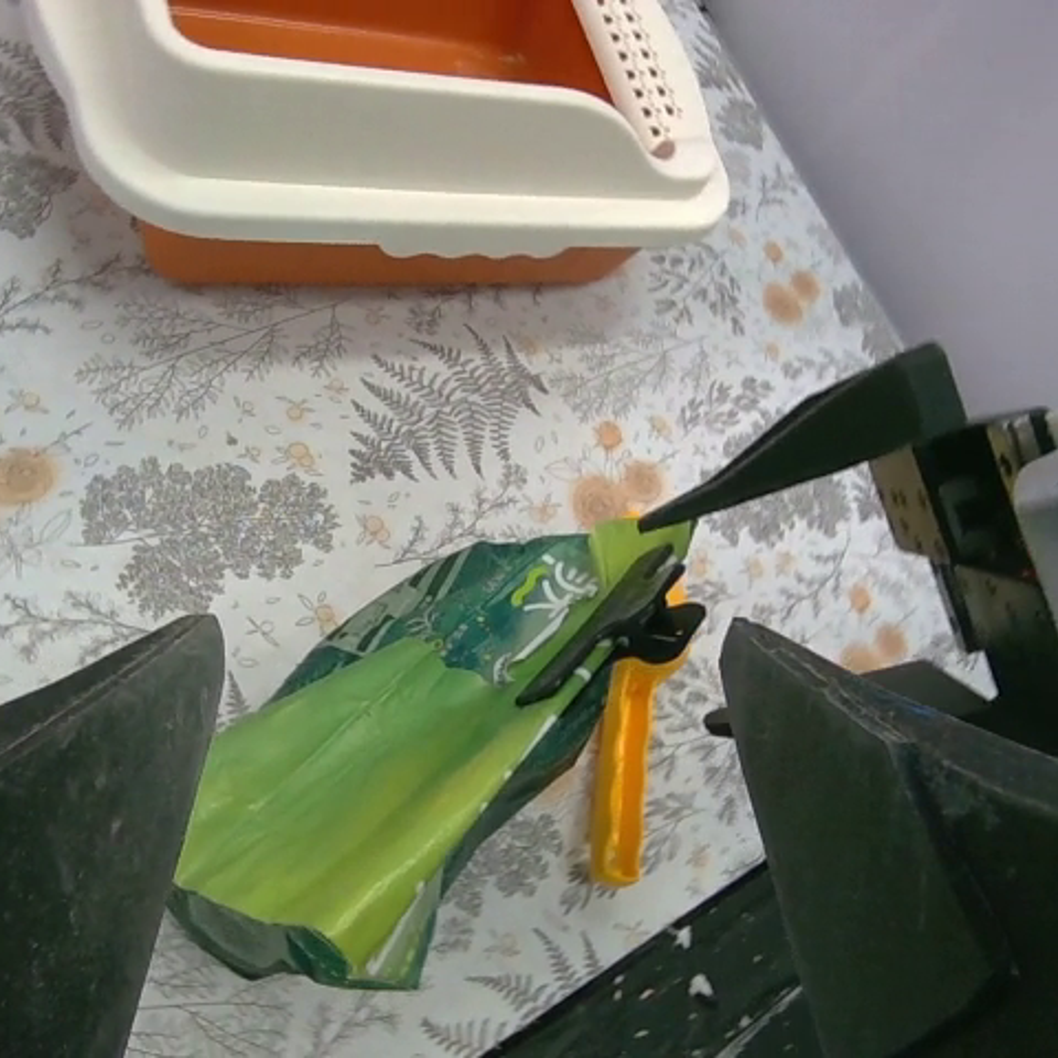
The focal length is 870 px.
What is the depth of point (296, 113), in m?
0.382
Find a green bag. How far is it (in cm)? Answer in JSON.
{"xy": [349, 799], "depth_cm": 25.8}
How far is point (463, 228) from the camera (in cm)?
45.1
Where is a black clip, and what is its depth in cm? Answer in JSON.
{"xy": [646, 629], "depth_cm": 30.4}
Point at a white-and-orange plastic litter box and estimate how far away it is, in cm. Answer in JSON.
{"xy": [285, 142], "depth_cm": 39.3}
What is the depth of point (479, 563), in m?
0.393
